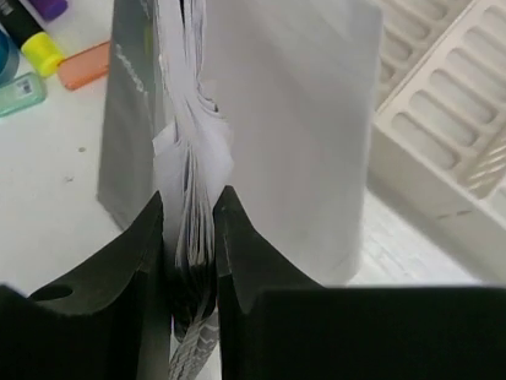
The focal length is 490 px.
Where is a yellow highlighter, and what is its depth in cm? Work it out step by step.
Pixel: (14, 16)
Endpoints: (11, 38), (35, 19)
Size in pixels = √((35 - 11)² + (38 - 19)²) = 31 px
Physical size ≈ 2.7 cm
Depth = focal length × physical size / size in pixels = 490 × 2.7 / 31 = 42.7 cm
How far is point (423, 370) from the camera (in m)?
0.030
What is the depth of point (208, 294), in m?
0.114
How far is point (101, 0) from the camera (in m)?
0.436
